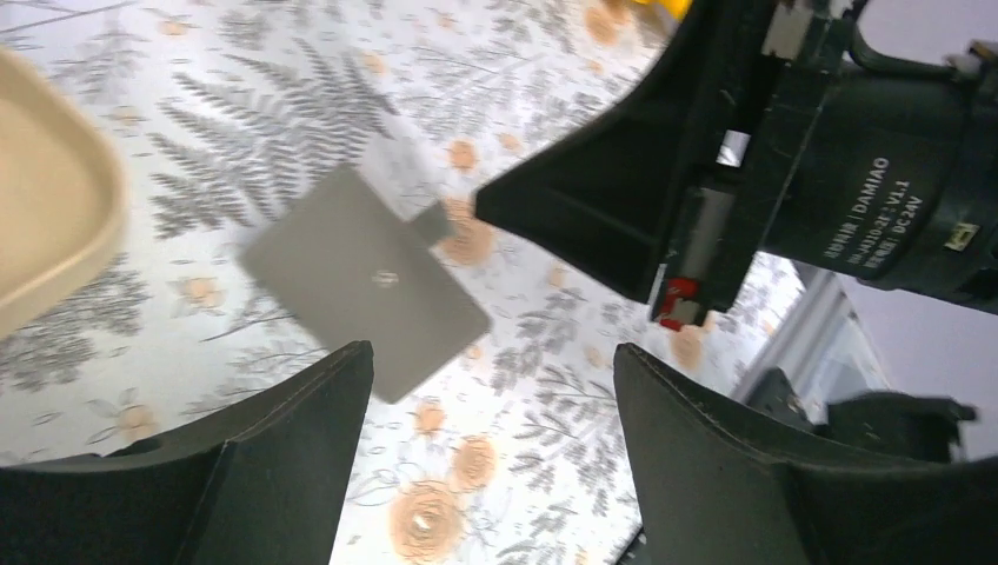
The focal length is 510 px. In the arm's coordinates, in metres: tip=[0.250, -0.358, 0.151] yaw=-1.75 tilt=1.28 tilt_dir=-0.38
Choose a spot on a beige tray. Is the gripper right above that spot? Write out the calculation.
Beige tray: at (60, 167)
Going straight down, the gripper lands at: (343, 401)
Error right in the image ≈ -0.134 m
Error up in the image ≈ 0.091 m
Image right, in the arm's axes = (cos(yaw), sin(yaw)) = (cos(-1.75), sin(-1.75)) = (-0.178, -0.984)
Image up, in the arm's axes = (-sin(yaw), cos(yaw)) = (0.984, -0.178)
Move = error right × image right + error up × image up = -0.134 × (-0.178, -0.984) + 0.091 × (0.984, -0.178) = (0.113, 0.116) m
Target = tip + move = (0.250, -0.358) + (0.113, 0.116) = (0.363, -0.242) m
Length of the move = √(0.113² + 0.116²) = 0.162 m
Lined up (within 0.02 m)? 0.162 ≥ 0.02, so no
